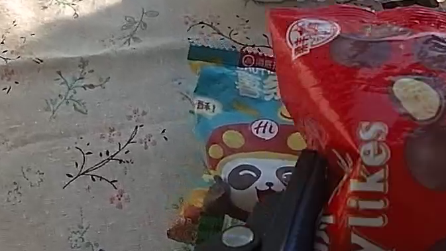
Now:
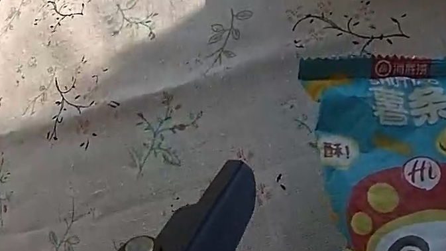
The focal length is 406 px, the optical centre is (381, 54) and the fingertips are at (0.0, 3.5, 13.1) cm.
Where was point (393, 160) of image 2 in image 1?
[245, 119]
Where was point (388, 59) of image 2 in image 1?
[252, 54]
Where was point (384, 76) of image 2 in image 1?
[248, 66]
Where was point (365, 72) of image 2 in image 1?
[235, 61]
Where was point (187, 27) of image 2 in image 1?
[105, 14]
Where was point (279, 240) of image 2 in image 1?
[158, 176]
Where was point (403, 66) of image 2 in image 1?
[263, 61]
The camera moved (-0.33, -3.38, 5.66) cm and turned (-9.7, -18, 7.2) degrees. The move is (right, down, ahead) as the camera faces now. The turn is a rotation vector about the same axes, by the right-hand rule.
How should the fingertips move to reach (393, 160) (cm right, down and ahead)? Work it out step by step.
Same point in image 1: (245, 119)
Lens distortion: small
With the camera's turn undone = (245, 119) rotated by (9.7, 18, -7.2) degrees = (383, 56)
Parallax in y = 56 − 160 = -104 px
Pixels from centre = 56 − 54 = 2 px
Depth = (focal length × move down − pixels from centre × move ahead) / parallax = (406 × (-3.38) − 2 × 5.66) / (-104) = (-1372.28 − 11.32) / (-104) = -1383.6 / (-104) = 13.3 cm
Right of the camera = (x − centre x) × depth / focal length = (393 − 381) × 13.3 / 406 = 0.4 cm
Down from the camera = (y − centre y) × depth / focal length = (160 − 54) × 13.3 / 406 = 3.5 cm
From the fingertips = (right, down, depth) − fingertips = (0.4, 3.5, 13.3) − (0.0, 3.5, 13.1) = (0.4, 0.0, 0.2) cm
Between the fingers? yes
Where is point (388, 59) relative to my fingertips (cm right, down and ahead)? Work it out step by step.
Same point in image 1: (252, 54)
Lens distortion: small
With the camera's turn undone = (252, 54) rotated by (9.7, 18, -7.2) degrees = (380, -6)
Parallax in y = -6 − 59 = -65 px
Pixels from centre = -6 − 54 = -60 px
Depth = (focal length × move down − pixels from centre × move ahead) / parallax = (406 × (-3.38) − (-60) × 5.66) / (-65) = (-1372.28 − (-339.6)) / (-65) = -1032.68 / (-65) = 15.9 cm
Right of the camera = (x − centre x) × depth / focal length = (388 − 381) × 15.9 / 406 = 0.3 cm
Down from the camera = (y − centre y) × depth / focal length = (59 − 54) × 15.9 / 406 = 0.2 cm
From the fingertips = (right, down, depth) − fingertips = (0.3, 0.2, 15.9) − (0.0, 3.5, 13.1) = (0.3, -3.3, 2.8) cm
Between the fingers? no
